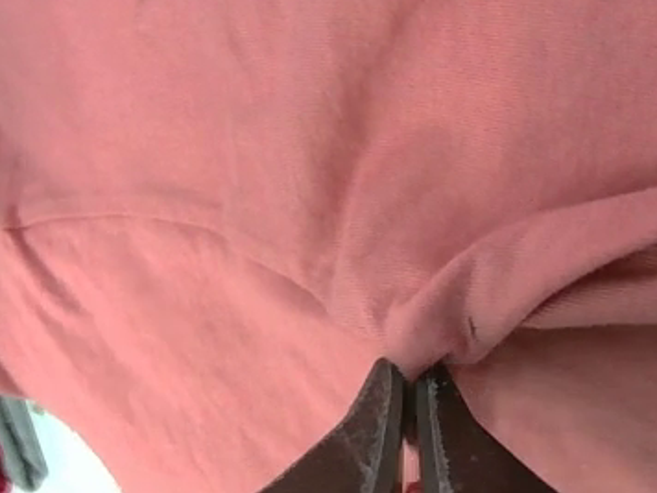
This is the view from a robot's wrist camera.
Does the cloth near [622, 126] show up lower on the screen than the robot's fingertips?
no
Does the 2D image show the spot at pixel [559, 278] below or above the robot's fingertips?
above
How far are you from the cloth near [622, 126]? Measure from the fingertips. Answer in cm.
6.5
